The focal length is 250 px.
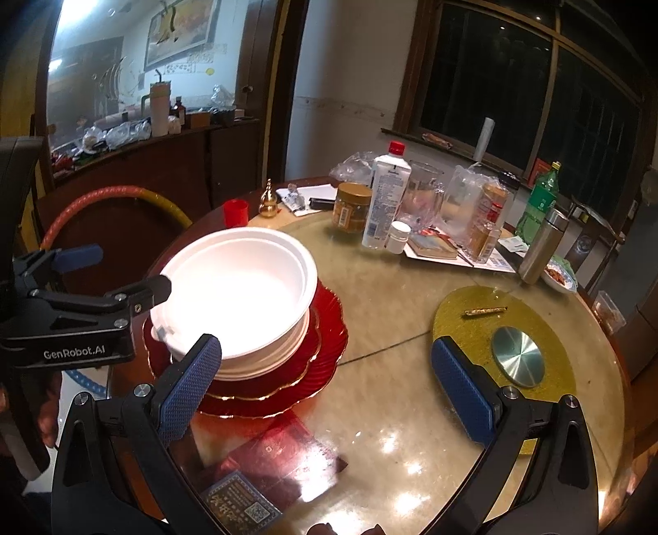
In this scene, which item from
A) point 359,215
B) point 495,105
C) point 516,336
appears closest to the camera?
point 516,336

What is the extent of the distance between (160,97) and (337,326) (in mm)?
1152

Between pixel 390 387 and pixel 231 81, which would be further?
pixel 231 81

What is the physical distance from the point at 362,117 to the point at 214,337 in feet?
5.672

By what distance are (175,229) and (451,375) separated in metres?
1.174

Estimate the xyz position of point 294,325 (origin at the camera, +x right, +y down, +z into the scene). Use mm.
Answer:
(-23, 41, 179)

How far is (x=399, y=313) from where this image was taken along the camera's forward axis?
369mm

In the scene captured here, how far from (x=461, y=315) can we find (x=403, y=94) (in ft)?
4.813

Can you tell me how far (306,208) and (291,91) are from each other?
4.186ft

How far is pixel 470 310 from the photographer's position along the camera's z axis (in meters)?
0.364

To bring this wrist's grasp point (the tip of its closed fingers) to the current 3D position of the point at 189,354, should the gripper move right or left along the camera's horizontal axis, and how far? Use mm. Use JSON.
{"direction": "left", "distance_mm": 58}

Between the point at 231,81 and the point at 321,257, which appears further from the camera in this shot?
the point at 231,81

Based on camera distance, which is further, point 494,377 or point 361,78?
point 361,78

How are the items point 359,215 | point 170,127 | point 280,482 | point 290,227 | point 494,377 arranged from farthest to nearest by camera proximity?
point 170,127
point 290,227
point 359,215
point 494,377
point 280,482

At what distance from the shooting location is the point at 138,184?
2.636 feet

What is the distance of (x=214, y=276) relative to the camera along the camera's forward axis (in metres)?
0.248

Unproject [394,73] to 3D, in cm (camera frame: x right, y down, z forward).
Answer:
(42.5, -121.8, 118.8)

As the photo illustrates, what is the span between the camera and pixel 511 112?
3.334 feet

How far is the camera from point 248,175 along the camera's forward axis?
146.1 cm

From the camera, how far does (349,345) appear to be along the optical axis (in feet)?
1.026

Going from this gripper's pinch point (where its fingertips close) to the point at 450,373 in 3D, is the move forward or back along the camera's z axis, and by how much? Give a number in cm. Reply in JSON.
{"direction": "back", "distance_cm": 3.7}

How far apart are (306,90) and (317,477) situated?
2.002 m

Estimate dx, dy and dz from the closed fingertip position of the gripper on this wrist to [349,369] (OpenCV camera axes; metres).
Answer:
(0.027, 0.083, 0.157)

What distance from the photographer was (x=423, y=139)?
1.332 meters

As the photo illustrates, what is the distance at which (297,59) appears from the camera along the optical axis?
47.37 inches

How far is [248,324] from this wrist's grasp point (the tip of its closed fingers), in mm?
116

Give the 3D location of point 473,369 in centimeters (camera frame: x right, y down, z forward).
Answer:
(5.9, 4.0, 8.3)
